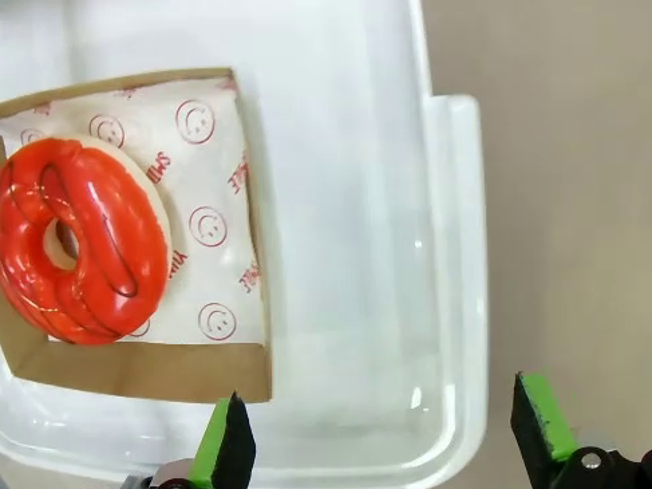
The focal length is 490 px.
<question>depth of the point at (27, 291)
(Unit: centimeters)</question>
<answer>around 17.8 centimeters</answer>
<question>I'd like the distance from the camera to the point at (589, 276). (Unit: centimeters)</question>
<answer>around 19.9 centimeters</answer>
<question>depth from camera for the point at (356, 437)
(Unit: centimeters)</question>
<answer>around 21.8 centimeters</answer>
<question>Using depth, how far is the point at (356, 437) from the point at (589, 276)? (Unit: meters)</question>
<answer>around 0.132 meters</answer>
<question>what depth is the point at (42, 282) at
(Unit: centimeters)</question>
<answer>around 17.9 centimeters</answer>
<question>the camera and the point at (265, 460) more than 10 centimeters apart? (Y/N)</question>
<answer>Y</answer>
